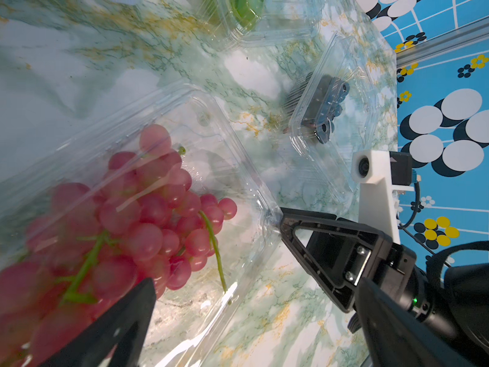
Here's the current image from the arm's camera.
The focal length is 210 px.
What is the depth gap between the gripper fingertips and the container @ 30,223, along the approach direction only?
4 cm

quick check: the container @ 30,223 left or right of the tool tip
left

